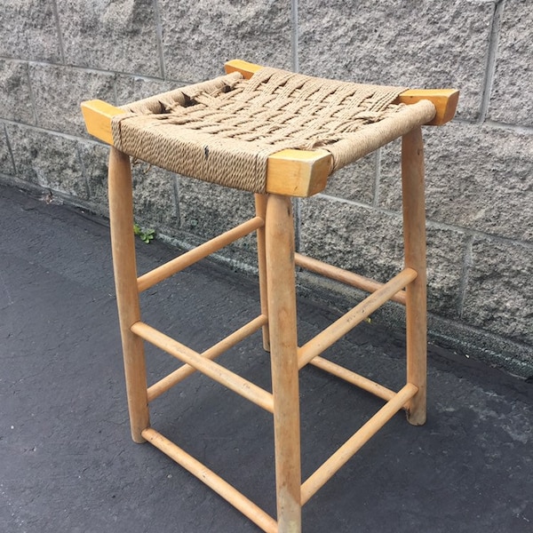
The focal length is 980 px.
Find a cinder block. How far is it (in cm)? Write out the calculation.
Pixel: (380, 246)
Edges: (302, 216), (460, 278)
Apparent size = sqrt((460 - 302)^2 + (278 - 216)^2) = 170 px
Actual size: about 35.4 cm
Distance = focal length * actual size / apparent size = 980 * 35.4 / 170 = 204.1 cm
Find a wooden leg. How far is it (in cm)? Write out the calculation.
Pixel: (415, 263)
Edges: (412, 130), (417, 423)
Apparent size = sqrt((417 - 412)^2 + (423 - 130)^2) = 293 px
Actual size: about 49.6 cm
Distance = focal length * actual size / apparent size = 980 * 49.6 / 293 = 165.9 cm
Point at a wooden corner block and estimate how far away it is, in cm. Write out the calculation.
Pixel: (298, 172)
Edges: (266, 178), (330, 166)
Apparent size = sqrt((330 - 266)^2 + (178 - 166)^2) = 65 px
Actual size: about 8.8 cm
Distance = focal length * actual size / apparent size = 980 * 8.8 / 65 = 132.7 cm
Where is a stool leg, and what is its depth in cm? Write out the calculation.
Pixel: (284, 360)
Edges: (276, 194), (290, 530)
Apparent size = sqrt((290 - 276)^2 + (530 - 194)^2) = 336 px
Actual size: about 48.9 cm
Distance = focal length * actual size / apparent size = 980 * 48.9 / 336 = 142.6 cm
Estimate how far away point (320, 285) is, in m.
2.23
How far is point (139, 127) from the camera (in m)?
1.47
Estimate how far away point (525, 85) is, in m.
1.72
